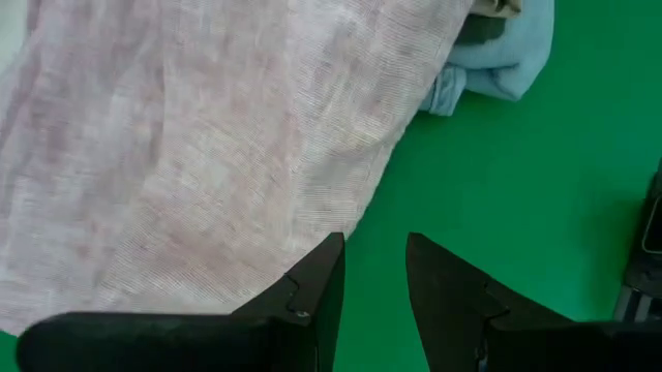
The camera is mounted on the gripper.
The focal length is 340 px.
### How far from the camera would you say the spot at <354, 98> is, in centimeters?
Around 14.6 cm.

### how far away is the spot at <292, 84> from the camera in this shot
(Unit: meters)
Approximately 0.158 m.

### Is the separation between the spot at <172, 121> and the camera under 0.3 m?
Yes.

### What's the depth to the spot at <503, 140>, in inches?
Its depth is about 9.1 in.

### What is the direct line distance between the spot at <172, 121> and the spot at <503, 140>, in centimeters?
Close to 21.5 cm.

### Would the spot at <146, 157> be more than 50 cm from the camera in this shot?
No.

